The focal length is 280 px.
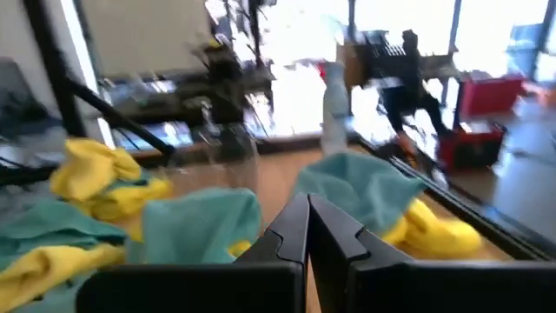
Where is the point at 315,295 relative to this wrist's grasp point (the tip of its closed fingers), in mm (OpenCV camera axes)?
(30, 150, 235)

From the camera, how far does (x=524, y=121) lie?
335.4cm

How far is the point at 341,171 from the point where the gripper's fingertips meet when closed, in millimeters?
393

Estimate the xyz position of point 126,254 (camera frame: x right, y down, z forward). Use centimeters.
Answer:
(-22.6, 14.0, 40.5)

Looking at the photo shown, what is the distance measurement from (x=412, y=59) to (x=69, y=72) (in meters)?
2.46

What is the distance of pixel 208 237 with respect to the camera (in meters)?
0.32

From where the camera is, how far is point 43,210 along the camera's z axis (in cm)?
37.6

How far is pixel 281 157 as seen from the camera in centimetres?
76.6

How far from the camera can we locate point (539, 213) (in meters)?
1.86

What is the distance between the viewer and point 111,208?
1.665 feet

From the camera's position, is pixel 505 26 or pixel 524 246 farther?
pixel 505 26

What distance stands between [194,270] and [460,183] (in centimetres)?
269.8

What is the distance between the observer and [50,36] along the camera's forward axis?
0.60m

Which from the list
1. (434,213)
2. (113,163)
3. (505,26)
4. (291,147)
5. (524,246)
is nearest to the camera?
(524,246)

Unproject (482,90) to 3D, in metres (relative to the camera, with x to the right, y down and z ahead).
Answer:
(2.139, -0.713, 2.994)

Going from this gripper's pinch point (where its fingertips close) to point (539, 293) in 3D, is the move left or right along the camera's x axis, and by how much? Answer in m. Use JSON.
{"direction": "right", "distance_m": 0.022}

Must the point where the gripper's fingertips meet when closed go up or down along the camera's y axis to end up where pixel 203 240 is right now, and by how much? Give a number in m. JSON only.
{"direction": "down", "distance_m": 0.074}

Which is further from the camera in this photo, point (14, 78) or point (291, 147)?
point (14, 78)

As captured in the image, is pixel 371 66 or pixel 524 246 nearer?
pixel 524 246

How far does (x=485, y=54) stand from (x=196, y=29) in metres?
3.47

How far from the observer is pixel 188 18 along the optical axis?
10.456 feet

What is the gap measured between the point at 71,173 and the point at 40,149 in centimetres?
316.4

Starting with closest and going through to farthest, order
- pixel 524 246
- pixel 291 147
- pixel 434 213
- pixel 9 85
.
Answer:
pixel 524 246, pixel 434 213, pixel 291 147, pixel 9 85

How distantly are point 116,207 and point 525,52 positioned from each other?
4.52 meters

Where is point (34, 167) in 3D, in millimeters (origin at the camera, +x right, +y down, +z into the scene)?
(-650, 26, 730)

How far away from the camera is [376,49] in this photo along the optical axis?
2355 millimetres

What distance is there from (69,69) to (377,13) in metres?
3.74
